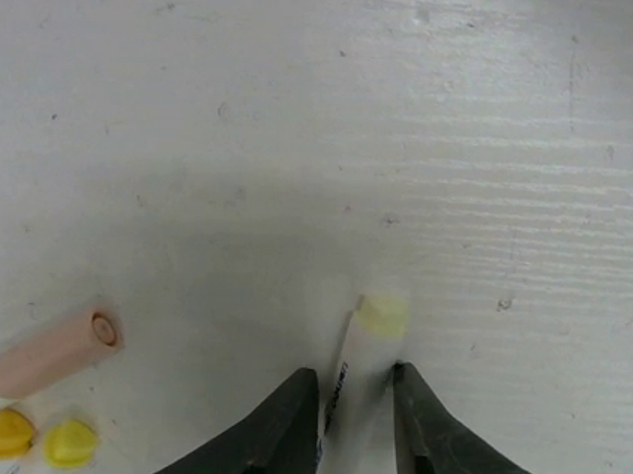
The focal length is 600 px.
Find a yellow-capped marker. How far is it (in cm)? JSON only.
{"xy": [5, 435], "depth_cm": 14.9}
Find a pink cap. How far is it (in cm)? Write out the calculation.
Pixel: (84, 338)
Edge pixels: (41, 333), (62, 376)
Size in the image = √((62 − 41)² + (376 − 333)²) = 48 px
Actual size ≈ 1.2 cm
Depth = focal length × actual size / size in the image = 600 × 1.2 / 48 = 15.0 cm
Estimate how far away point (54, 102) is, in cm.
13.0
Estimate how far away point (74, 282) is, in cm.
14.2
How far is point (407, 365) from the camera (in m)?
0.14
